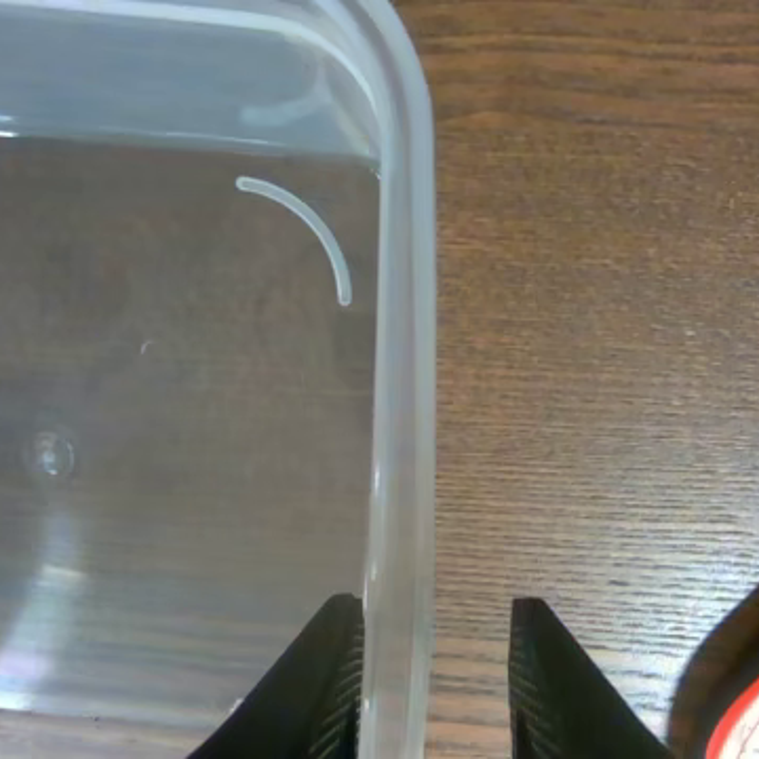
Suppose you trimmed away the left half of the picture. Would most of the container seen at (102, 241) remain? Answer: No.
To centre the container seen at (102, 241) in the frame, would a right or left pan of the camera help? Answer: Left.
